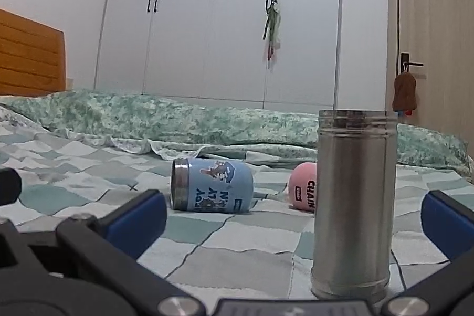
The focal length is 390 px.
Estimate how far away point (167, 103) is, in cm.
146.2
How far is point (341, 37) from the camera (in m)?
2.374
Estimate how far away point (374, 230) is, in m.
0.269
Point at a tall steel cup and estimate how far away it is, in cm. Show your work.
Pixel: (357, 142)
Edges: (317, 203), (393, 207)
Size in the image = √((393 - 317)² + (207 - 203)²) = 76 px
True size ≈ 5.7 cm
Depth = focal length · true size / size in the image = 390 · 5.7 / 76 = 29.2 cm
